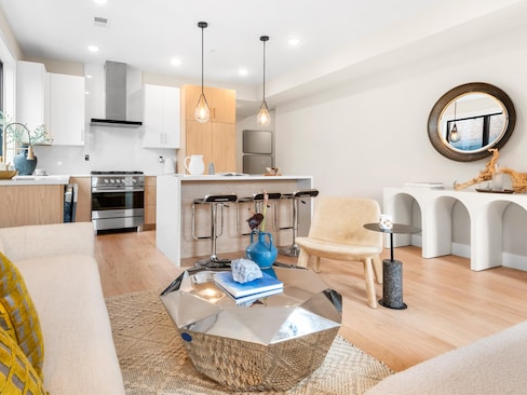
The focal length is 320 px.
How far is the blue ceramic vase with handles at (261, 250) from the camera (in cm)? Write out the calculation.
Endpoints: (263, 231), (263, 270)
Physical span ≈ 21.8 cm
Apparent span = 270 - 231 = 39 px
Distance from the camera = focal length * physical span / apparent span = 320 * 21.8 / 39 = 178.9 cm
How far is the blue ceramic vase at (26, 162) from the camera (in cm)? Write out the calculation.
Endpoints: (28, 146), (28, 175)
Physical span ≈ 24.2 cm
Apparent span = 175 - 146 = 29 px
Distance from the camera = focal length * physical span / apparent span = 320 * 24.2 / 29 = 267.0 cm
